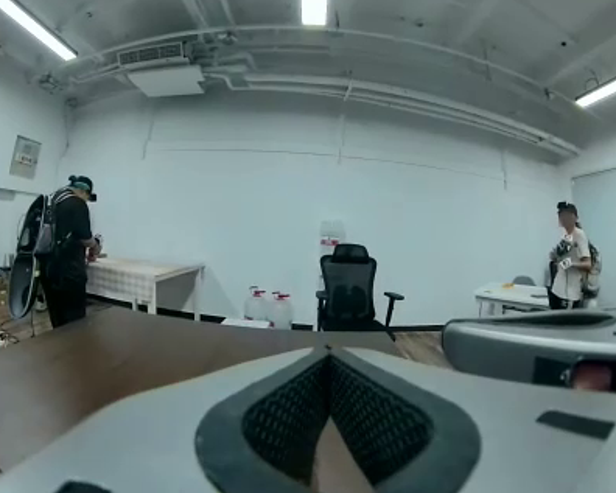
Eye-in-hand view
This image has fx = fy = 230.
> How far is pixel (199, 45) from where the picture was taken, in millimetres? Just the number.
2240
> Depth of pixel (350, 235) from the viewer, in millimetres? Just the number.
2984
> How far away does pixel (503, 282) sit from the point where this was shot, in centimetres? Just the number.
296.3
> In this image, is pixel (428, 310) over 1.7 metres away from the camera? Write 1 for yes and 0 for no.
1
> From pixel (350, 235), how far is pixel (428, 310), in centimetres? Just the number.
154.8
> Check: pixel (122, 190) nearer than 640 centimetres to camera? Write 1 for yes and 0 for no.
1
